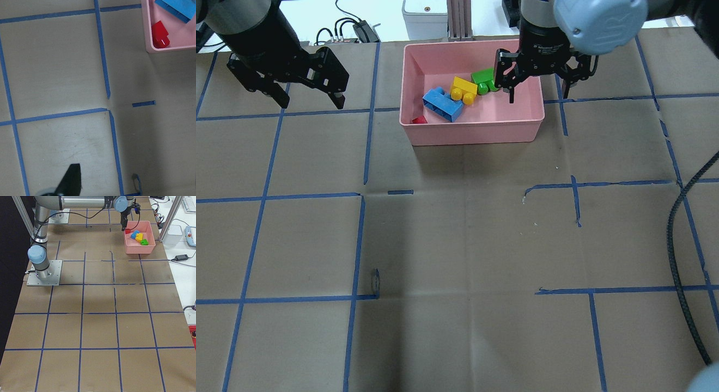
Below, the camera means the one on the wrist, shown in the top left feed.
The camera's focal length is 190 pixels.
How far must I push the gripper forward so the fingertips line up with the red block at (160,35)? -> Roughly 30.6 cm
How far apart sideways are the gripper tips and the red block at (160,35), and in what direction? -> 6.8 cm to the right
